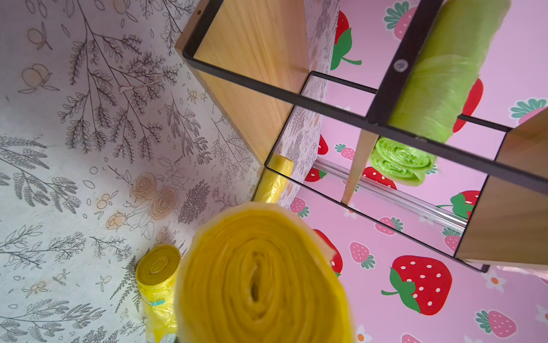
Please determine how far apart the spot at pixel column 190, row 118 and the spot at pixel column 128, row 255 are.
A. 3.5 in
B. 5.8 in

B

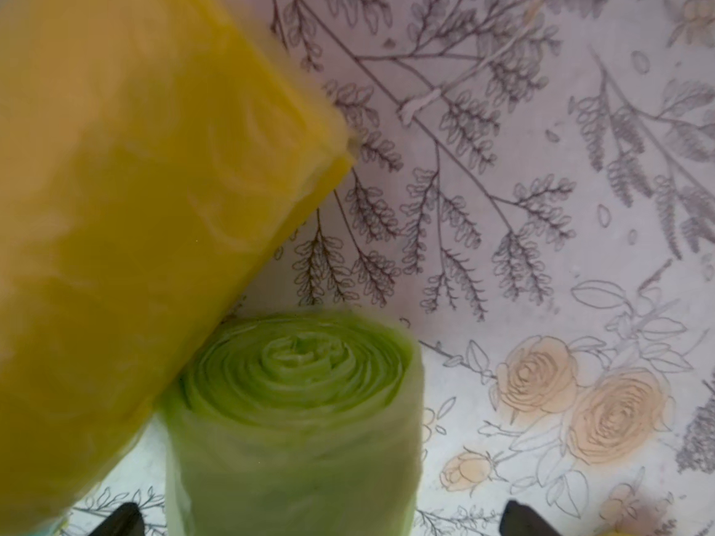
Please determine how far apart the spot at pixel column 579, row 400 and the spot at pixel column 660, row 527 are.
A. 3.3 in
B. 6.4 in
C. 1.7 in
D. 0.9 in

A

